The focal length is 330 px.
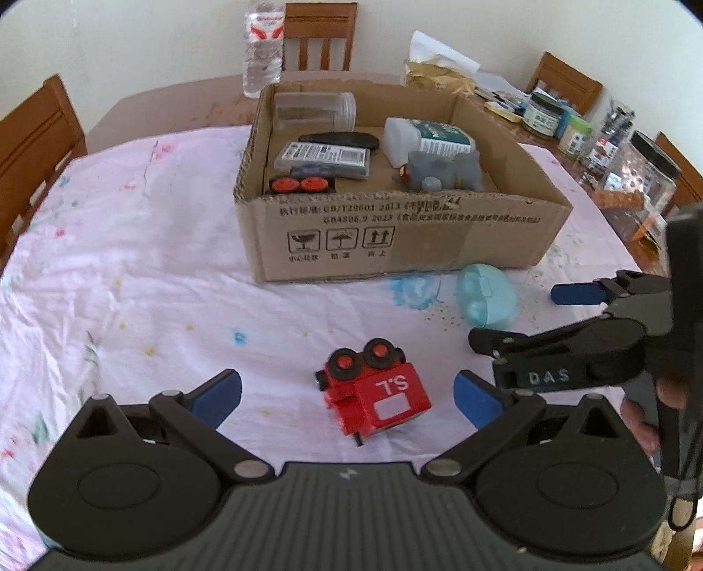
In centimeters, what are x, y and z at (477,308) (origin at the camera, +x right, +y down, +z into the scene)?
(9.0, 0.9, 21.5)

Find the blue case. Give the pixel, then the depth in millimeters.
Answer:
(485, 301), 216 millimeters

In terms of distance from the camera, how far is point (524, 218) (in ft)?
0.69

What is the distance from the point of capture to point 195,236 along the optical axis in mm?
248

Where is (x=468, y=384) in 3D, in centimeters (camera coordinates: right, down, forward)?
(4.7, 3.5, 12.0)

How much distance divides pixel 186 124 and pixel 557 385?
50.7 cm

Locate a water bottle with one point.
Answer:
(262,49)

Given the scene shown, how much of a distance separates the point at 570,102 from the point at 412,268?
4.476 feet

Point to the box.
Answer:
(394, 237)

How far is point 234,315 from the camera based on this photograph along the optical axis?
0.21 meters

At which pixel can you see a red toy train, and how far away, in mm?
[375,392], 164 mm

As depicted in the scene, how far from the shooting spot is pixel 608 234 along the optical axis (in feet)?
1.08

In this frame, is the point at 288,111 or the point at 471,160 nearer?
the point at 471,160

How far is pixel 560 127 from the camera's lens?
0.47 metres

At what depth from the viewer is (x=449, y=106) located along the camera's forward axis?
1.185 feet

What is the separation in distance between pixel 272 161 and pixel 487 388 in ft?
0.93

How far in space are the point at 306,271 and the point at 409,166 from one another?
118 mm

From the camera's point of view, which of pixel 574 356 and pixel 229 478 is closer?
pixel 229 478

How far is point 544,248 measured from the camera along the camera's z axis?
0.24m

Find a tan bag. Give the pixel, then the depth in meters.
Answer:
(436, 75), 0.464 meters

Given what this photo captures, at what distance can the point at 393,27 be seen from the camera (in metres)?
0.94

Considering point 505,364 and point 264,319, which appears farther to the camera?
point 264,319
